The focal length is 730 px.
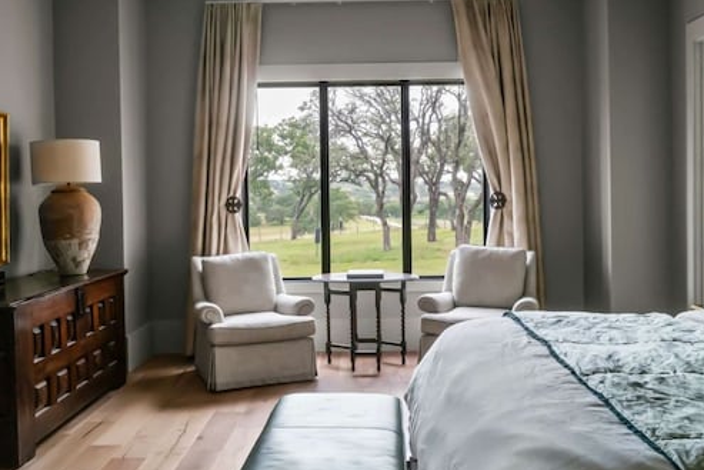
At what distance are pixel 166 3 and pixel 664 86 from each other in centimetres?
373

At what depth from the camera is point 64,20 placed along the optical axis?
5008mm

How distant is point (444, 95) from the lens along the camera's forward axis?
578 centimetres

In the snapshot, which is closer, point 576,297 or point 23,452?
point 23,452

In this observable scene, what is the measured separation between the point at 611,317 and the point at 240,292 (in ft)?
9.75

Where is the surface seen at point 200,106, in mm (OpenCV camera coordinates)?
(-1160, -985, 5543)

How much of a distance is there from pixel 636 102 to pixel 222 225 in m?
3.14

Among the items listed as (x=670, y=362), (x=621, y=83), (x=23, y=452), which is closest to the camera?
(x=670, y=362)

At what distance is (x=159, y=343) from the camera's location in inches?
226

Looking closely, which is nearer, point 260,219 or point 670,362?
point 670,362

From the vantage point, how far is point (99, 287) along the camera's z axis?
4408 mm

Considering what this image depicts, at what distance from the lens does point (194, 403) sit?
4.42 meters

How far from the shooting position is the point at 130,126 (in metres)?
5.25

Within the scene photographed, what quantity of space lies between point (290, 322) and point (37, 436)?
1.66 metres

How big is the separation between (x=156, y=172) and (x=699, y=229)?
3.92 metres

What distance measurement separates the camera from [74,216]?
170 inches

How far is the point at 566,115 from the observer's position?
562cm

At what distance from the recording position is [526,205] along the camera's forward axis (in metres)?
5.52

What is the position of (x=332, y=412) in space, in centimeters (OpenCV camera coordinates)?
(-7, 63, 260)

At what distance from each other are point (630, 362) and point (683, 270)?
3.27m

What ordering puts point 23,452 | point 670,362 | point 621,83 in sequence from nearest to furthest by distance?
point 670,362 < point 23,452 < point 621,83

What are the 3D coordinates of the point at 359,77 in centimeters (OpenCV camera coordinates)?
(6, -123, 565)

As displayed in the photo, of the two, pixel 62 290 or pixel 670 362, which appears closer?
pixel 670 362
